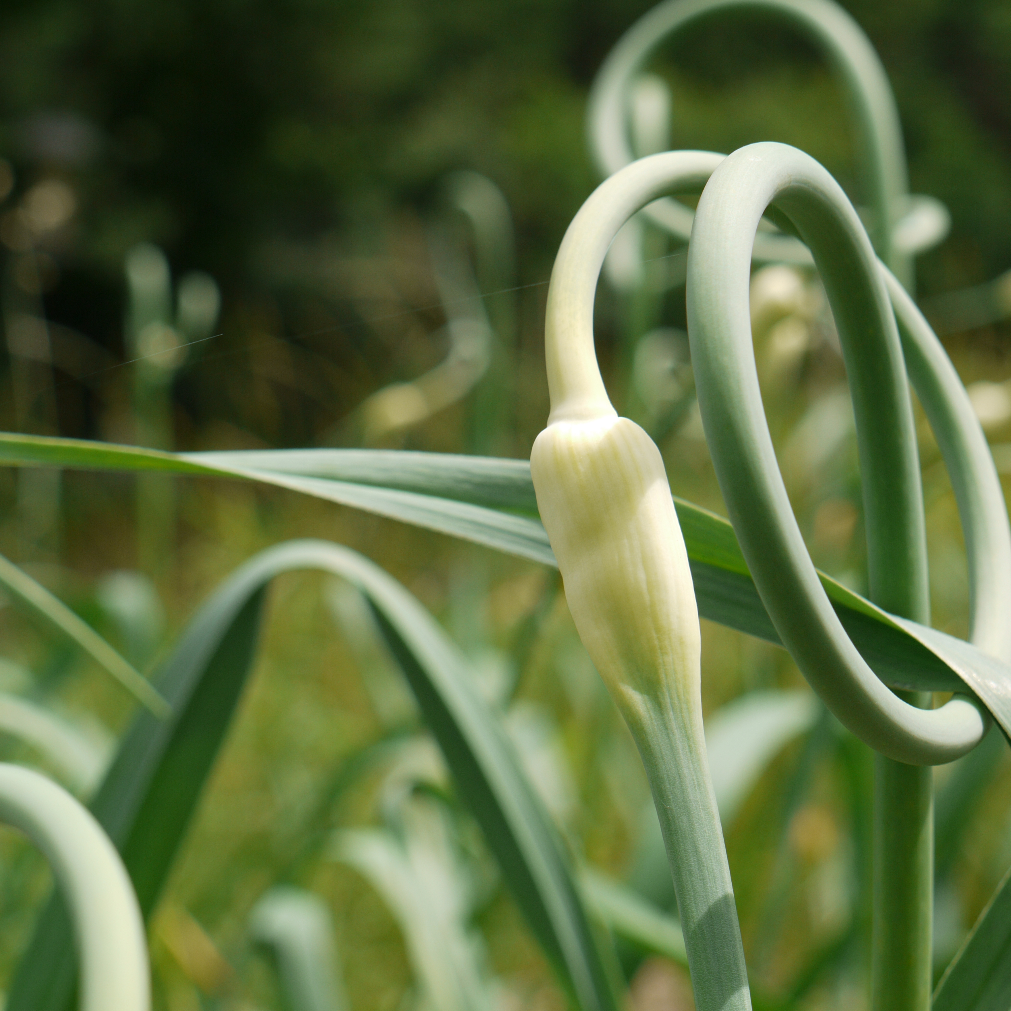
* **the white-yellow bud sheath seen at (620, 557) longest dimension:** 4 centimeters
